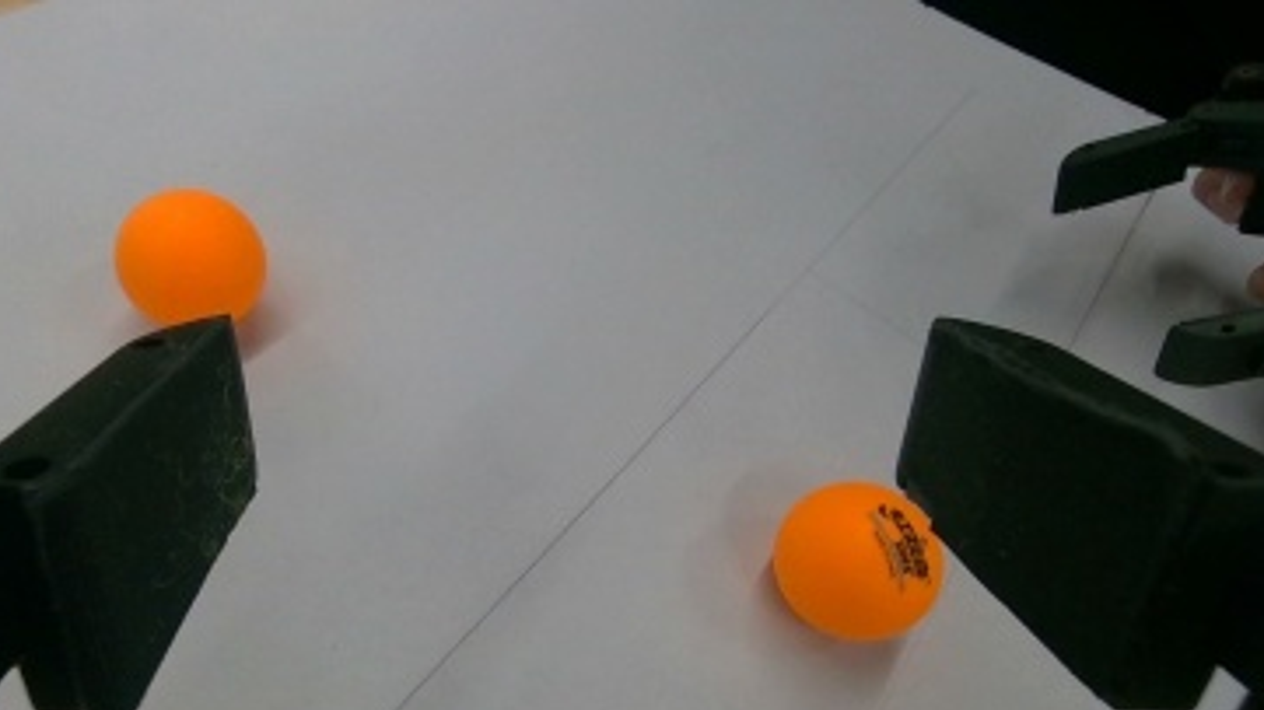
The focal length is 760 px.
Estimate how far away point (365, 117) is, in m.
0.297
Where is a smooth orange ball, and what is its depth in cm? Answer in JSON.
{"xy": [190, 250], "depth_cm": 20.1}
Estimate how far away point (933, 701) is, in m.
0.197
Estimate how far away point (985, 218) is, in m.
0.325
